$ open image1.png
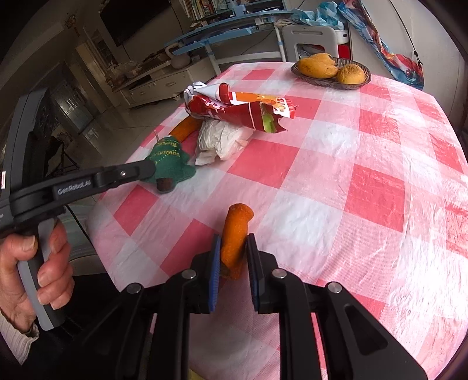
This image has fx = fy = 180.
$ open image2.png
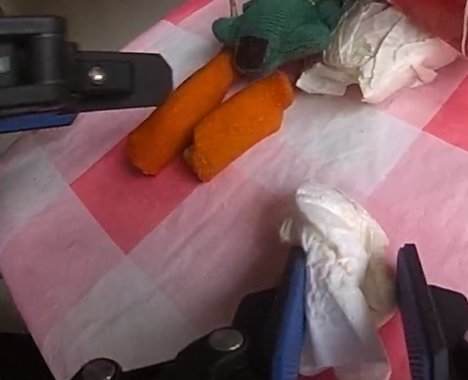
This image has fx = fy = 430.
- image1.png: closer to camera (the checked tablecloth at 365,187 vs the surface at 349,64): The checked tablecloth at 365,187
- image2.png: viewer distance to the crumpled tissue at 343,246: 11.3 centimetres
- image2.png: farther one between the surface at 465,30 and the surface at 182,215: The surface at 182,215
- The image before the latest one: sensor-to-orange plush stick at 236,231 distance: 11.0 centimetres
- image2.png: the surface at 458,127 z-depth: 14.6 centimetres
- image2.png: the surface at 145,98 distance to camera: 14.0 centimetres
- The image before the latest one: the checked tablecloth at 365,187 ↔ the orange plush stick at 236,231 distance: 11.3 centimetres
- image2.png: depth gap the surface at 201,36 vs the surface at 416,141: 8.8 centimetres
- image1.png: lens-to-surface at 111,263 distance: 15.1 centimetres
